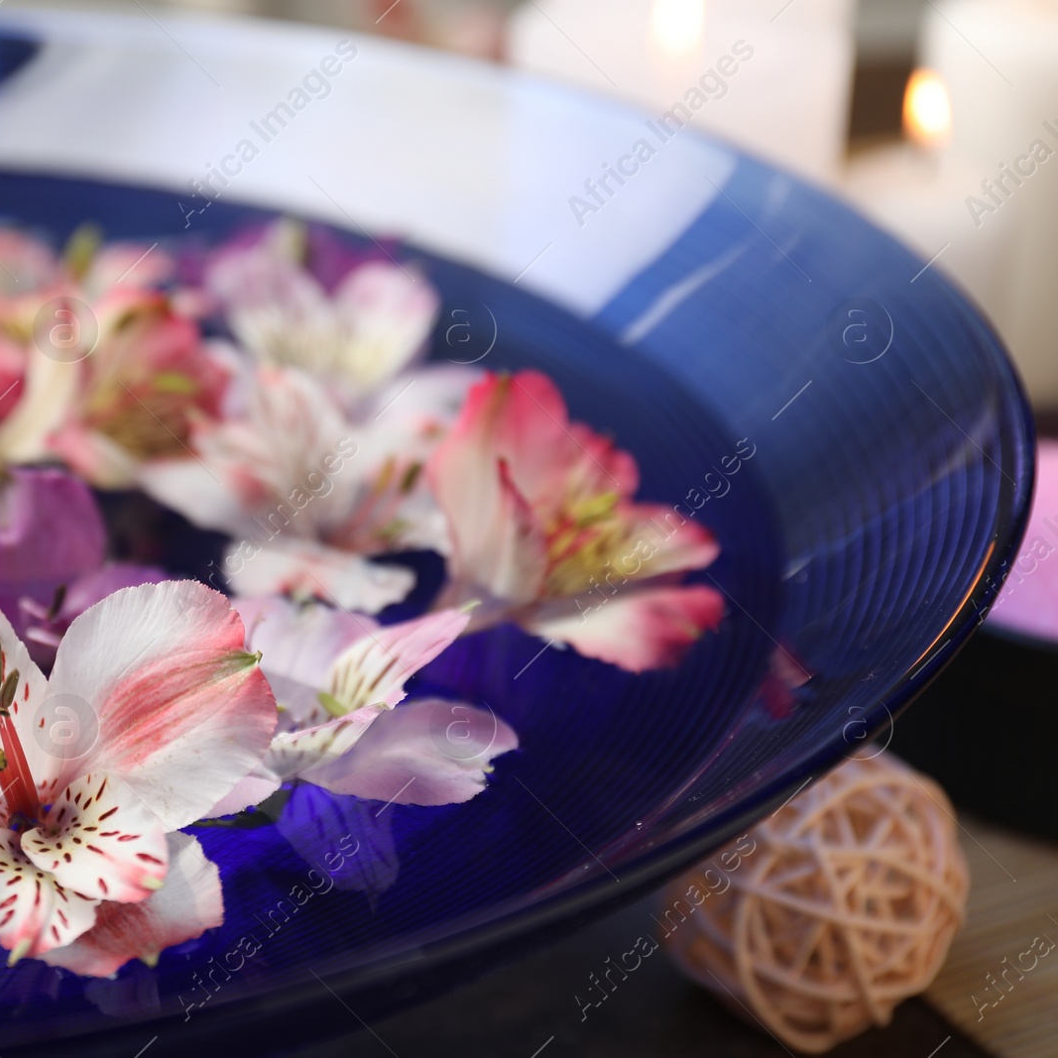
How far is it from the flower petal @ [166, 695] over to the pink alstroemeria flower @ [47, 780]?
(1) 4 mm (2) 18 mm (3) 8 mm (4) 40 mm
(2) 18 mm

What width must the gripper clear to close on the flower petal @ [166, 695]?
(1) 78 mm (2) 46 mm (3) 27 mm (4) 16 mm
(3) 27 mm

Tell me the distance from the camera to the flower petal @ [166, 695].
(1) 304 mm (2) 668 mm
(1) 304 mm

